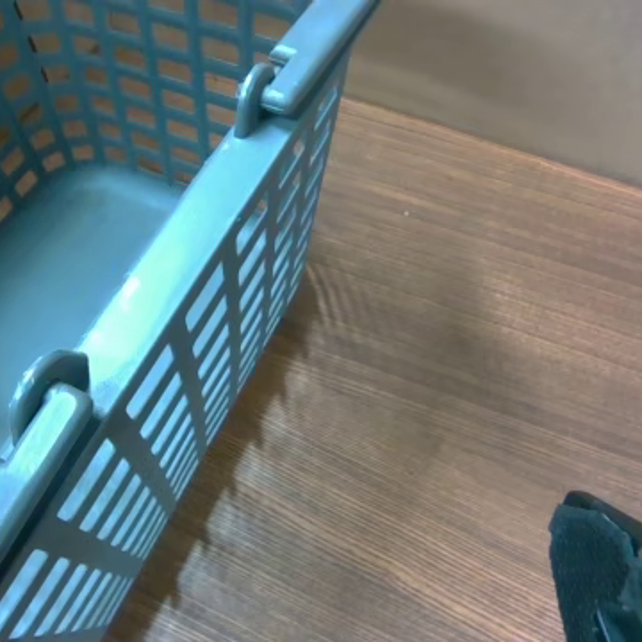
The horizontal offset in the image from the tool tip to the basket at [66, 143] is 6.2 inches to the left.
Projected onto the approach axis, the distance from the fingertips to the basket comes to 16.4 inches.
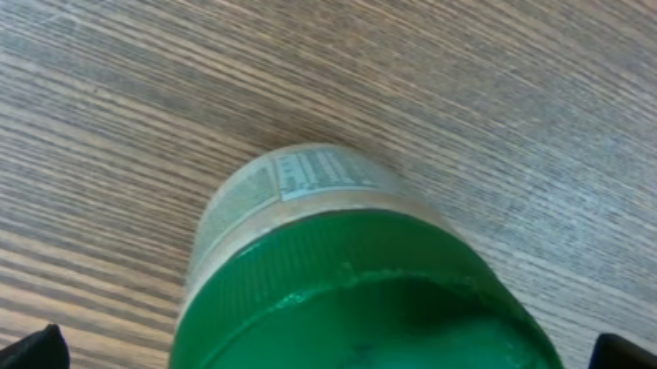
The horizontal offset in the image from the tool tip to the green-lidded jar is 0.2 inches to the right.
